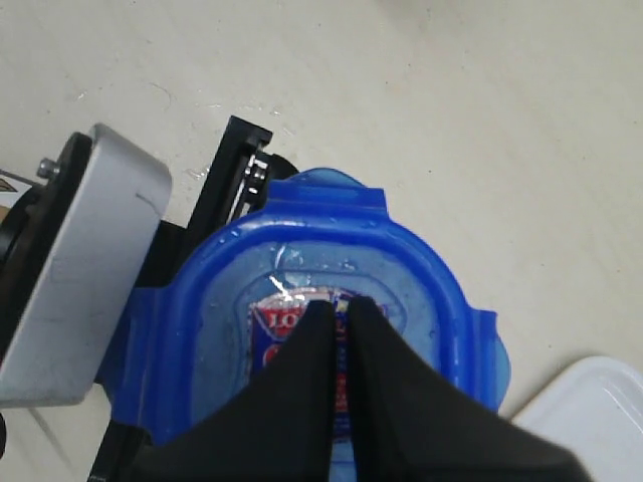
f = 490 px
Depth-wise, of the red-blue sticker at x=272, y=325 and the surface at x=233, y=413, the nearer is the surface at x=233, y=413.
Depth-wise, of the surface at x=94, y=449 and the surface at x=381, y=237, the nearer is the surface at x=381, y=237.
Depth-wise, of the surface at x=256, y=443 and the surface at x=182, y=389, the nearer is the surface at x=256, y=443.
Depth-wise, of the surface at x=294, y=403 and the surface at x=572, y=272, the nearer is the surface at x=294, y=403.
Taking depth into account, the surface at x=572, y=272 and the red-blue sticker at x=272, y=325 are 26 centimetres apart.
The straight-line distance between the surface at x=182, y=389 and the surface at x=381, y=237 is 6 centimetres.
